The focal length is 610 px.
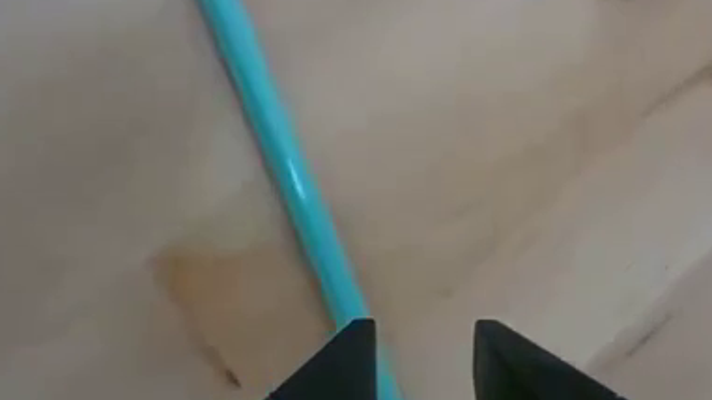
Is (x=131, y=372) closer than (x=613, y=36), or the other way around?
(x=131, y=372)

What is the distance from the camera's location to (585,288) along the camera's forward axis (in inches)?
6.22

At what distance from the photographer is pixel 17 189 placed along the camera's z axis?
11.0 cm

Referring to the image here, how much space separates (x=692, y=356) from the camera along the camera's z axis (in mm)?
174

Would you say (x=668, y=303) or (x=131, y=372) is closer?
(x=131, y=372)

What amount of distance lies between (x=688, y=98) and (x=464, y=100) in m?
0.07

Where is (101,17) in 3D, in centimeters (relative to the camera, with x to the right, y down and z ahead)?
(-4.7, -3.3, 11.4)

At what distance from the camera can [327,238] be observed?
0.13m

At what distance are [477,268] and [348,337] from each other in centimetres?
6.0

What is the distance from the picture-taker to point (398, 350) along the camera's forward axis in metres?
0.14

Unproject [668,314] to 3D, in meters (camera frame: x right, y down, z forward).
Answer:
(0.090, 0.033, 0.169)

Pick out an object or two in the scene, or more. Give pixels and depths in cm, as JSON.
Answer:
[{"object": "thin teal-green pencil", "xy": [275, 142], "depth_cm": 12.5}]

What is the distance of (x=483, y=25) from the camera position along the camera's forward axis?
144 millimetres

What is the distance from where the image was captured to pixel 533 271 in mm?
152

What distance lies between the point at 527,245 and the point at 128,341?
0.312ft

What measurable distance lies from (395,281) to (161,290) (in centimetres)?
5.1

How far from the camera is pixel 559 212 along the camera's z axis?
154 millimetres
